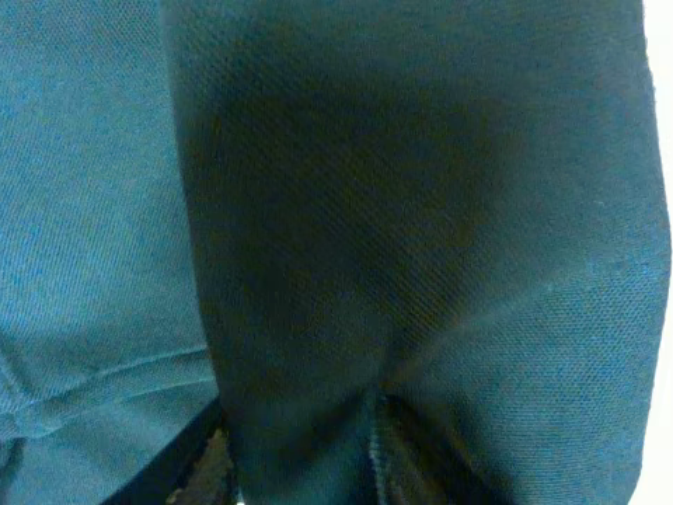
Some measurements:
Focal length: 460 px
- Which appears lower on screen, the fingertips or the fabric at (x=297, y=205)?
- the fingertips
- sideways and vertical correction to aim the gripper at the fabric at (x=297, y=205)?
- 0.1 inches left; 1.6 inches up
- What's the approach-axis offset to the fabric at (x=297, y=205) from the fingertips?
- 0.6 inches
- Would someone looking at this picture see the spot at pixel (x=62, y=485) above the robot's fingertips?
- no
